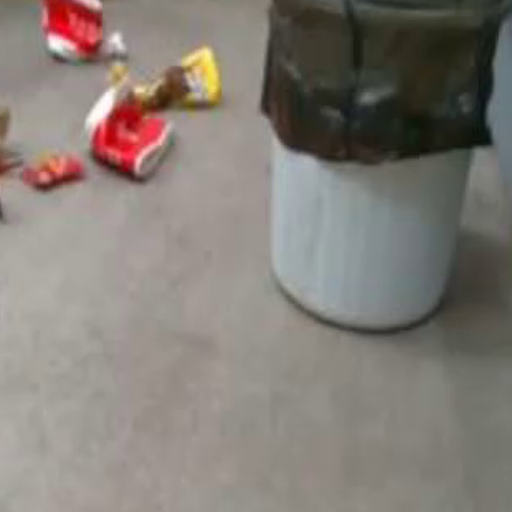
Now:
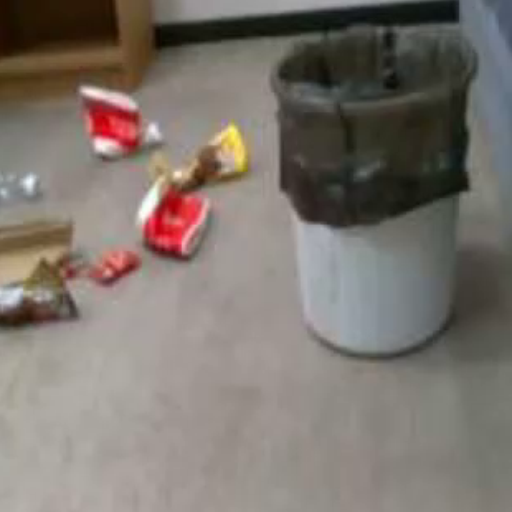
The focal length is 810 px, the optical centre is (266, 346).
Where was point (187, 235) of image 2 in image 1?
[143, 153]
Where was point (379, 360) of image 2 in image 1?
[357, 333]
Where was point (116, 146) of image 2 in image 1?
[73, 48]
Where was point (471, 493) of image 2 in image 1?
[463, 509]
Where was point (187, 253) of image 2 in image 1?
[141, 173]
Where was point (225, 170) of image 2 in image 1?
[194, 96]
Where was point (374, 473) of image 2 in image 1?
[344, 464]
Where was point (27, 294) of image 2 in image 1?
out of view
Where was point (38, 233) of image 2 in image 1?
out of view
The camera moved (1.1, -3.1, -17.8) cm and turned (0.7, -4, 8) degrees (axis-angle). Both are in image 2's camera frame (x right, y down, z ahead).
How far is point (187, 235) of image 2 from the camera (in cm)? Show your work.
Match in image 1: (143, 153)
Lens distortion: small, but non-square pixels can throw off triangulation
Estimated depth: about 127.8 cm
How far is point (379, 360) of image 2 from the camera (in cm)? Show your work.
Match in image 1: (357, 333)
Lens distortion: small
With the camera's turn undone = (357, 333) rotated by (-0.7, 4, -8) degrees = (413, 326)
Parallax in x = 413 - 379 = 34 px
Pixels from centre = 413 - 266 = 147 px
Depth = (focal length * move right - pixels from centre * move ahead) / parallax = (810 * 1.1 - 147 * (-17.8)) / 34 = (891 - (-2616.6)) / 34 = 3507.6 / 34 = 103.2 cm
